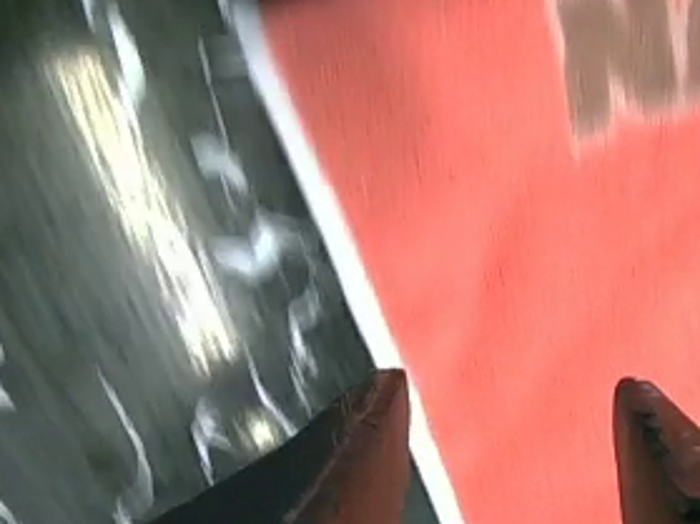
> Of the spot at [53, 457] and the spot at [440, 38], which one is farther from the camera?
the spot at [53, 457]
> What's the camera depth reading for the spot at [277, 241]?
roughly 22.5 centimeters
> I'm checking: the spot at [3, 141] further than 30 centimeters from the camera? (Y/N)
N
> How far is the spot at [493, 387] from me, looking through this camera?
roughly 23.4 centimeters
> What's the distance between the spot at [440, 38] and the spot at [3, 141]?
roughly 9.1 centimeters
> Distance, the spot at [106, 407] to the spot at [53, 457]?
roughly 1.8 centimeters
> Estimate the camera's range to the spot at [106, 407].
roughly 23.8 centimeters
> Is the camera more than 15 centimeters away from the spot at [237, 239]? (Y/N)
Y
